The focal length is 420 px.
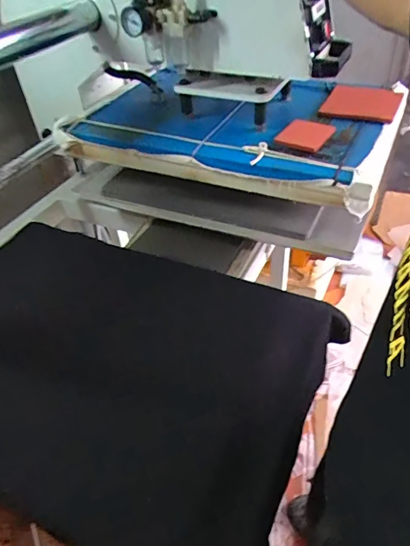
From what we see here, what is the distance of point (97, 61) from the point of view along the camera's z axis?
91.3cm

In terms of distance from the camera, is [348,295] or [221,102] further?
[348,295]

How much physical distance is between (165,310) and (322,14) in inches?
22.24

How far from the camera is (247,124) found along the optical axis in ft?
2.59

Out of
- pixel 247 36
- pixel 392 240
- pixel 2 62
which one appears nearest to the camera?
pixel 2 62

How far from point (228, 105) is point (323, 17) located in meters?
0.21

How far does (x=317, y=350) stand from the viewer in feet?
1.95

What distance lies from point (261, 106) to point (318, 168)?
196mm

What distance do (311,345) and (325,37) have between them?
53.9cm

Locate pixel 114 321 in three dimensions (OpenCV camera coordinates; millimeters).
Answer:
(-148, 81, 691)

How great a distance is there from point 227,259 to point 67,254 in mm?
303

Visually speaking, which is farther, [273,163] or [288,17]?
[288,17]

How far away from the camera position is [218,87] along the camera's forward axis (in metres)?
0.79

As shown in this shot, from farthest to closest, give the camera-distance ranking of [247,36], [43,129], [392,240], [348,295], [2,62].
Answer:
1. [392,240]
2. [348,295]
3. [43,129]
4. [247,36]
5. [2,62]

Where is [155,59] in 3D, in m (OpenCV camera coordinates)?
(-0.086, -0.374, 0.759)

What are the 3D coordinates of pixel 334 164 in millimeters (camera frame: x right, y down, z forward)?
(207, -173, 671)

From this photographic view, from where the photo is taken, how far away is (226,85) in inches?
31.22

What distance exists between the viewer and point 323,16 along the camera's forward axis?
0.73 m

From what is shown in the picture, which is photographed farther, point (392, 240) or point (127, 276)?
point (392, 240)

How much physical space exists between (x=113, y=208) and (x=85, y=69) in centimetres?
29.4

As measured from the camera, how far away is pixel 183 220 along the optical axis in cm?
83.0

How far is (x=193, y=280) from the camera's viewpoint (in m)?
0.68

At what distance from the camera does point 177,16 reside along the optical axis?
695 mm
